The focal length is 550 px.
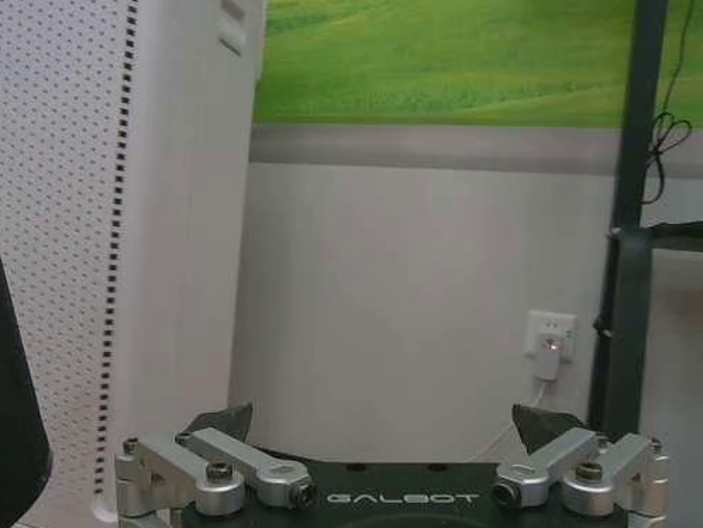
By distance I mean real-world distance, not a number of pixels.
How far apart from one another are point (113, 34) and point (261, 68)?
53.6 centimetres

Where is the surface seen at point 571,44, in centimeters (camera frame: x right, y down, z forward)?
(40.0, -40.0, 101.4)

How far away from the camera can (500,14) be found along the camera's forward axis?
105.6 cm

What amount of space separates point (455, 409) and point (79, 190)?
0.762 m

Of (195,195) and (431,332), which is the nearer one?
(195,195)

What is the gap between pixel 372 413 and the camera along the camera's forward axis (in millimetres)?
1130

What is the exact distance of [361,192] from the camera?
3.746 feet

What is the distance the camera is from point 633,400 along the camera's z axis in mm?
706

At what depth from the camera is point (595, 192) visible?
997mm

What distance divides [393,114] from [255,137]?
31.1cm

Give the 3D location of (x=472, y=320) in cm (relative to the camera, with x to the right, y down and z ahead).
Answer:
(23.5, 11.0, 106.6)

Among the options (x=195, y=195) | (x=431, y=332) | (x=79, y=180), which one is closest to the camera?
(x=79, y=180)

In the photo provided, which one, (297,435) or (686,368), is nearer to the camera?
(686,368)

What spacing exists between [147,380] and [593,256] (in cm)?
77.8

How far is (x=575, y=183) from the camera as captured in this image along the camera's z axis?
1.009 metres

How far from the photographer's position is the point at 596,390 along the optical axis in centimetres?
87.2

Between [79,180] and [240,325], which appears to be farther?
[240,325]

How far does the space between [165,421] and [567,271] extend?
0.733 m

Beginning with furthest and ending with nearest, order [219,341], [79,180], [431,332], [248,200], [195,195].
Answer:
[248,200] → [431,332] → [219,341] → [195,195] → [79,180]

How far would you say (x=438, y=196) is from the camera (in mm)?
1091

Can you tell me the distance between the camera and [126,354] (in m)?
0.707

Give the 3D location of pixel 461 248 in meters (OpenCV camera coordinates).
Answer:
(0.213, -0.029, 1.075)

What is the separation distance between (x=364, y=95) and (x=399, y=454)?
737mm
